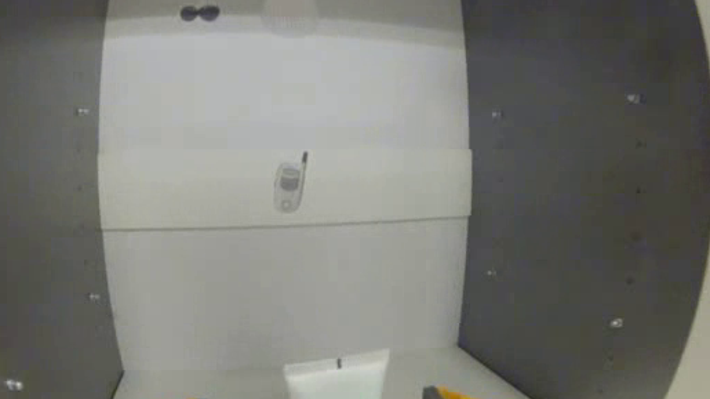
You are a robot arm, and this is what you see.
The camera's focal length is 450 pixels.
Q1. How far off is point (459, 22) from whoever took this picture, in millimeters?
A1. It's 459 millimeters away.

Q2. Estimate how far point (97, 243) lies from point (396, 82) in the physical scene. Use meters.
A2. The distance is about 0.344 meters.

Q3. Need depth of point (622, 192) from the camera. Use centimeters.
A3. It's 26.5 centimeters away.

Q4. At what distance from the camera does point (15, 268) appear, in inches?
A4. Depth: 7.3 inches.

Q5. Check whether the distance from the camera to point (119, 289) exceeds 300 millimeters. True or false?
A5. True

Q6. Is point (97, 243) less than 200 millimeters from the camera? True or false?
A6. False

